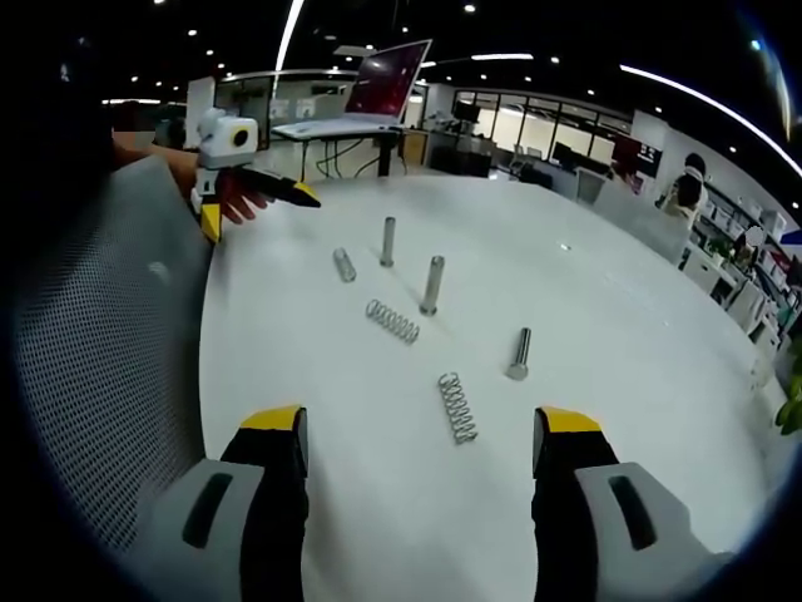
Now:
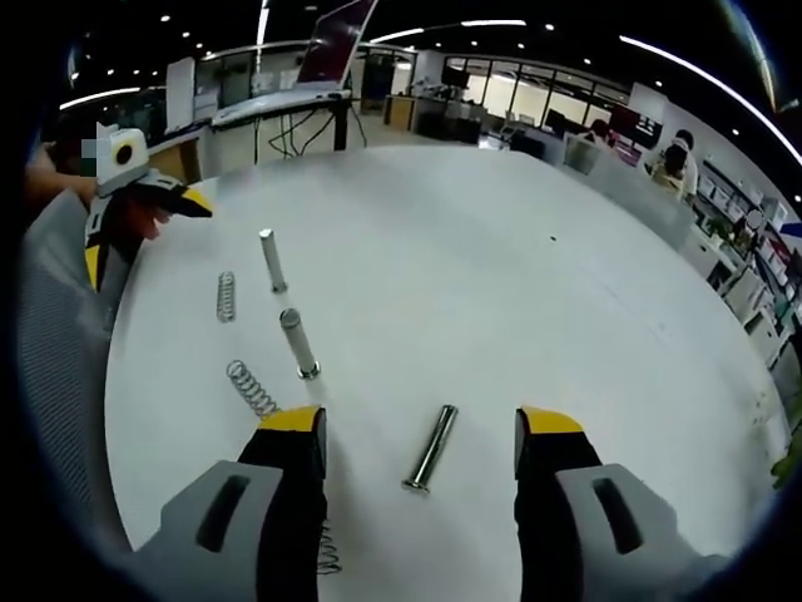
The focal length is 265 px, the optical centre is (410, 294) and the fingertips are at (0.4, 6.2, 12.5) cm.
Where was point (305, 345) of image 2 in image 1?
[438, 283]
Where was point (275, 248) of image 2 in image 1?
[393, 230]
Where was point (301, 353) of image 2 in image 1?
[433, 289]
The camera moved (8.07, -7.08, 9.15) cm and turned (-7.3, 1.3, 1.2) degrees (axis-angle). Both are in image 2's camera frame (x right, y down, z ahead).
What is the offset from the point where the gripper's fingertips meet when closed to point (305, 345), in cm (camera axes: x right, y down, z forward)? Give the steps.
In image 1: (438, 283)
Lens distortion: small
With the camera's turn undone = (438, 283) rotated by (7.3, -1.3, -1.2) degrees = (432, 248)
Disparity in x = 432 - 305 = 127 px
Pixels from centre = 432 - 410 = 22 px
Depth = (focal length * move right - pixels from centre * move ahead) / disparity = (265 * 8.07 - 22 * 9.15) / 127 = (2138.55 - 201.3) / 127 = 1937.25 / 127 = 15.3 cm
Right of the camera: about -6.6 cm
Down from the camera: about 3.2 cm
Offset = (right, down, depth) - fingertips = (-6.6, 3.2, 15.3) - (0.4, 6.2, 12.5) = (-7.0, -3.0, 2.8) cm
Would the fingertips close on that exact spot? no
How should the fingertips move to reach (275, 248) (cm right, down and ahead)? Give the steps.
In image 1: (393, 230)
Lens distortion: too large to triangulate
Depth by eye: about 19.2 cm
Right of the camera: about -11.0 cm
Down from the camera: about -3.7 cm
Offset = (right, down, depth) - fingertips = (-11.0, -3.7, 19.2) - (0.4, 6.2, 12.5) = (-11.4, -9.9, 6.7) cm
Would the fingertips close on that exact spot? no
